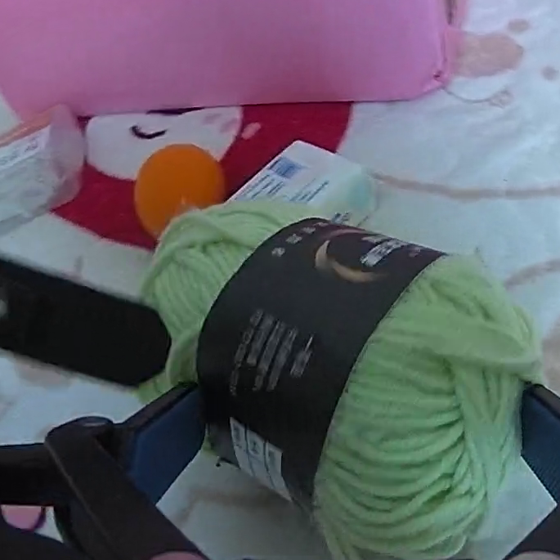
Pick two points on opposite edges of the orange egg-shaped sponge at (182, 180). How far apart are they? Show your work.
Actual span ≈ 4.1 cm
Edges: (134, 208), (217, 160)
Span in the image = √((217 − 134)² + (208 − 160)²) = 96 px
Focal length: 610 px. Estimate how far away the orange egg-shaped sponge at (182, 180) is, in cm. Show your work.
Depth = focal length × actual span ÷ span in the image = 610 × 4.1 ÷ 96 = 26.1 cm
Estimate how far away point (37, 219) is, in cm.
28.4
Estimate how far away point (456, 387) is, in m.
0.113
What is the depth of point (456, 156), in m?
0.256
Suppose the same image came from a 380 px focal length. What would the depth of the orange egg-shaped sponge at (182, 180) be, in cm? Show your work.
Depth = focal length × actual span ÷ span in the image = 380 × 4.1 ÷ 96 = 16.2 cm
